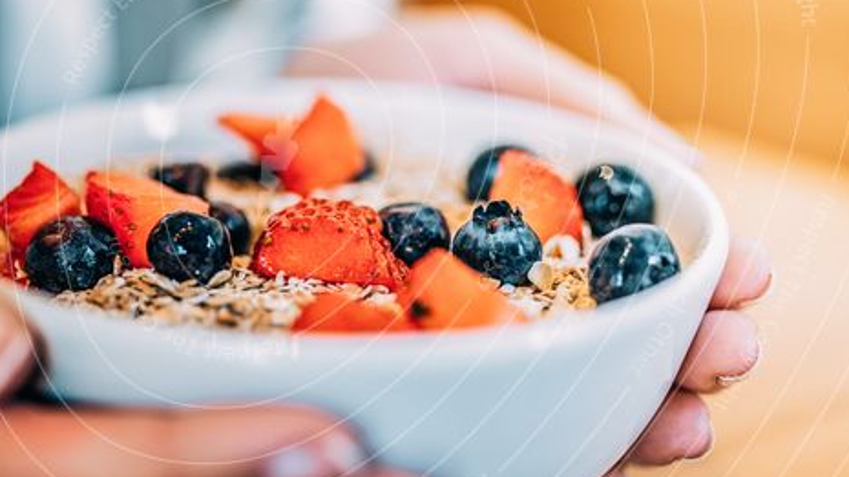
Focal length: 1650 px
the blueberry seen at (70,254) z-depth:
339 mm
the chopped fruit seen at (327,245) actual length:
29 mm
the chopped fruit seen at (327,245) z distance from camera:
343 mm
